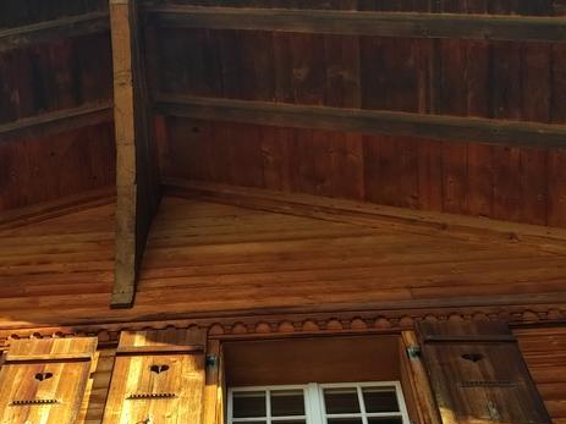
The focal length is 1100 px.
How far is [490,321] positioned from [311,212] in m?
3.20

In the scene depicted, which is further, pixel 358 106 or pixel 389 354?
pixel 358 106

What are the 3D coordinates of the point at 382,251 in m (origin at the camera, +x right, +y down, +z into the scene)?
(0.99, 0.40, 11.52)

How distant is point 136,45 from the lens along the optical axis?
11.8 m

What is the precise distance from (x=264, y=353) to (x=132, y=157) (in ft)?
9.58

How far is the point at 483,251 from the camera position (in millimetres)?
11456

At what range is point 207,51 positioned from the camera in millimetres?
12451

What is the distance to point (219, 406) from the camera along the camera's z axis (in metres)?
9.01

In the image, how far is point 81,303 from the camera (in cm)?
1060

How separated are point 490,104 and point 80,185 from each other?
192 inches

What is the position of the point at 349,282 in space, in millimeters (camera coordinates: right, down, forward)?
(619, 681, 10796)

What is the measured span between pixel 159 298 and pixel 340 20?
3439 mm

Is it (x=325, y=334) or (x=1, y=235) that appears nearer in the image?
(x=325, y=334)

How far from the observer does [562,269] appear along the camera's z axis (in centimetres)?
1091

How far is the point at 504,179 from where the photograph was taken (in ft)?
38.5

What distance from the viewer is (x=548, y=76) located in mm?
11196

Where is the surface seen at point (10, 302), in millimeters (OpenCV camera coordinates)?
(-2704, 902, 10725)

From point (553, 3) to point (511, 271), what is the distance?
2.59m

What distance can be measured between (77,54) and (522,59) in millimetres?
4870

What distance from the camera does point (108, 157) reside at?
1323 centimetres
